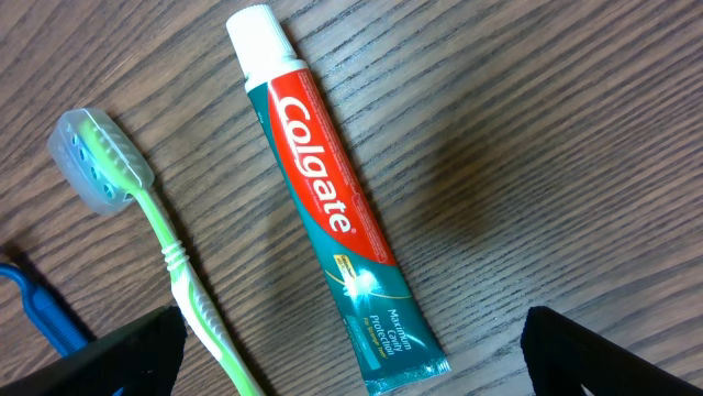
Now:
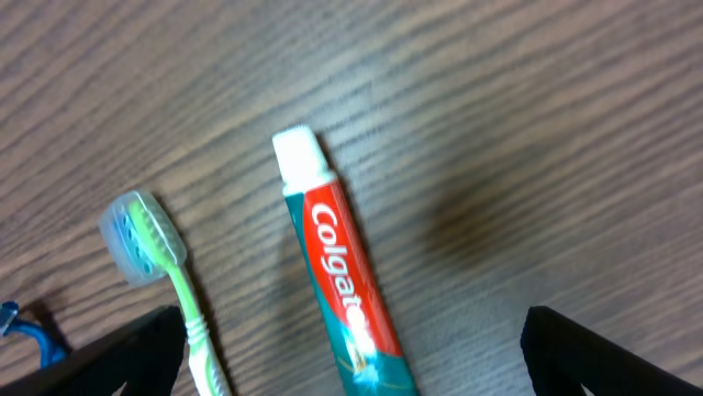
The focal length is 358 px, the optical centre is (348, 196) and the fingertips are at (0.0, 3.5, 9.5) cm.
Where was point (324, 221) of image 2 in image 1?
[295, 116]
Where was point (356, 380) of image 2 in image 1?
[347, 292]
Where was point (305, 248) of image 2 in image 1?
[276, 149]
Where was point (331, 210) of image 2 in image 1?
[302, 102]
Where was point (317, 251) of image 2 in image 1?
[290, 152]
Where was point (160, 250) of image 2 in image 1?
[121, 171]
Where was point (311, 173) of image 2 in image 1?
[274, 59]
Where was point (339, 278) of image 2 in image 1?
[318, 182]
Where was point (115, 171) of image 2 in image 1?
[62, 90]
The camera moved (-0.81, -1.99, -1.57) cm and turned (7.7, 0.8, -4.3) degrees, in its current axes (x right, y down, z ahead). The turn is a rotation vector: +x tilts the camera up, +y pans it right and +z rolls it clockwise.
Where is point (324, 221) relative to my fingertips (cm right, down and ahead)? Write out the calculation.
Match in image 1: (295, 116)
Lens distortion: small
Corrected for the turn = (295, 116) rotated by (-7.7, -0.8, 4.3) degrees = (295, 161)
Parallax in y = 161 - 221 = -60 px
Pixels from centre = 161 - 196 = -35 px
Depth = (focal length × move down - pixels from centre × move ahead) / parallax = (358 × (-1.99) - (-35) × (-1.57)) / (-60) = (-712.42 - 54.95) / (-60) = -767.37 / (-60) = 12.8 cm
Right of the camera = (x - centre x) × depth / focal length = (324 - 348) × 12.8 / 358 = -0.9 cm
Down from the camera = (y - centre y) × depth / focal length = (221 - 196) × 12.8 / 358 = 0.9 cm
Offset = (right, down, depth) - fingertips = (-0.9, 0.9, 12.8) - (0.0, 3.5, 9.5) = (-0.9, -2.6, 3.3) cm
Between the fingers? no
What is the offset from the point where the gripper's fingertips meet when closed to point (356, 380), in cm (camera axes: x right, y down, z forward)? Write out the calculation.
Match in image 1: (347, 292)
Lens distortion: small
Corrected for the turn = (347, 292) rotated by (-7.7, -0.8, 4.3) degrees = (332, 345)
Parallax in y = 345 - 380 = -35 px
Pixels from centre = 345 - 196 = 149 px
Depth = (focal length × move down - pixels from centre × move ahead) / parallax = (358 × (-1.99) - 149 × (-1.57)) / (-35) = (-712.42 - (-233.93)) / (-35) = -478.49 / (-35) = 13.7 cm
Right of the camera = (x - centre x) × depth / focal length = (356 - 348) × 13.7 / 358 = 0.3 cm
Down from the camera = (y - centre y) × depth / focal length = (380 - 196) × 13.7 / 358 = 7.0 cm
Offset = (right, down, depth) - fingertips = (0.3, 7.0, 13.7) - (0.0, 3.5, 9.5) = (0.3, 3.5, 4.2) cm
Between the fingers? no
